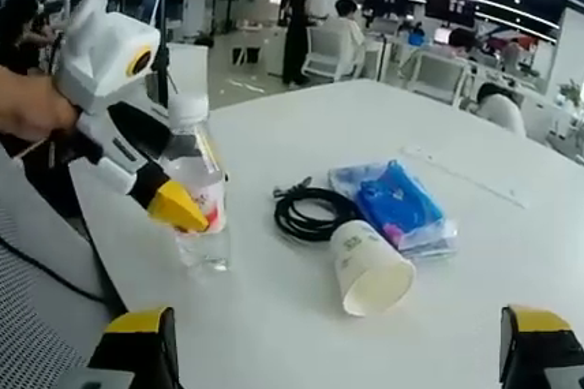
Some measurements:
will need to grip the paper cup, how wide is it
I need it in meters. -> 0.065 meters
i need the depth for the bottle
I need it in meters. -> 0.199 meters
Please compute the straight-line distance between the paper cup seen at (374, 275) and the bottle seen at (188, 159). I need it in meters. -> 0.182 meters
